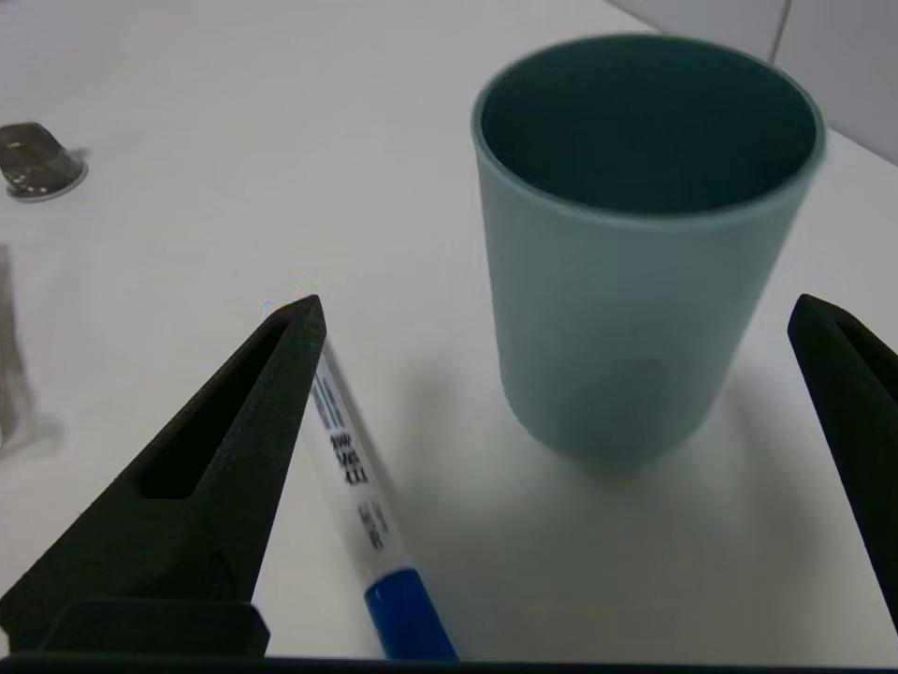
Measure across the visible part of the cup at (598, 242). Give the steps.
True size ≈ 12.2 cm
Edge pixels: (519, 421), (690, 38)
Apparent size = √((690 − 519)² + (421 − 38)²) = 419 px
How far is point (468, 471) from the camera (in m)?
0.198
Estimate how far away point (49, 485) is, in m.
0.198
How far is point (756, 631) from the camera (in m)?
0.165
